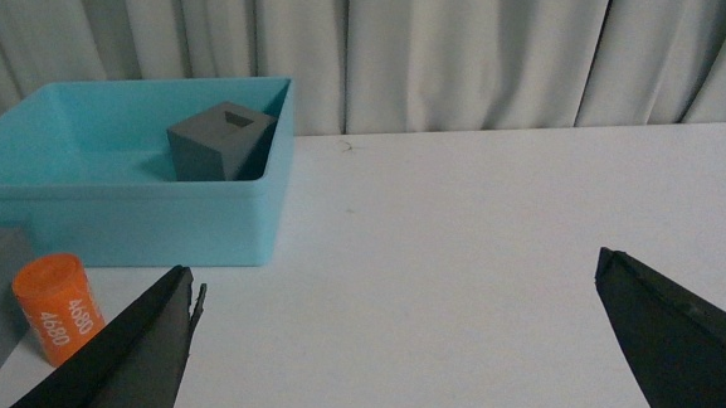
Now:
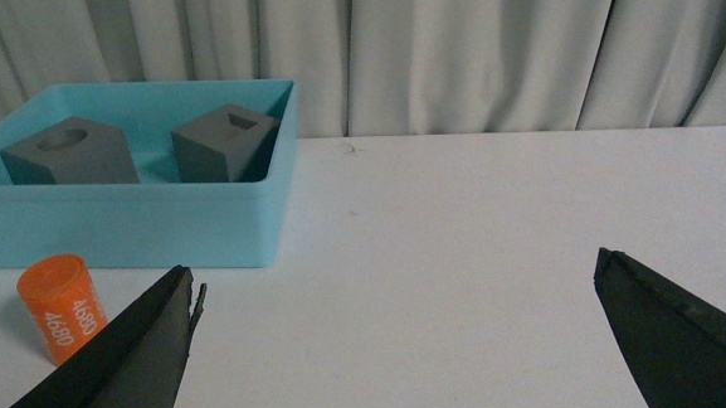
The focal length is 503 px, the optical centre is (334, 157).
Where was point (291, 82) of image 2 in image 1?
[288, 80]
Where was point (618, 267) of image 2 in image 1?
on the gripper
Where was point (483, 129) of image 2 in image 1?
[481, 126]
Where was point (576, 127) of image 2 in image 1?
[575, 124]
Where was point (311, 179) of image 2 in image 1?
[308, 177]
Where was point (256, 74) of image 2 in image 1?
[252, 73]
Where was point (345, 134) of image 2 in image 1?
[343, 131]
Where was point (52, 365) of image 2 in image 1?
[49, 366]
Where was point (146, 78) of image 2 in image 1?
[143, 77]
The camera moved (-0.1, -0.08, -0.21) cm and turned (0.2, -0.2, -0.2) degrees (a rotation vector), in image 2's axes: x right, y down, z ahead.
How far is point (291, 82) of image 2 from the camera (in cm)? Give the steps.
Match in image 1: (288, 80)
Lens distortion: small
Without the rotation = (288, 80) rotated by (-0.2, 0.2, 0.2) degrees = (290, 82)
Shift in x = 290 - 291 = -1 px, too small to triangulate
Estimated depth ≈ 62.5 cm
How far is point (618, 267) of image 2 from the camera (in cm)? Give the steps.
Match in image 1: it moves with the camera, so can't triangulate
Estimated depth ≈ 9.4 cm
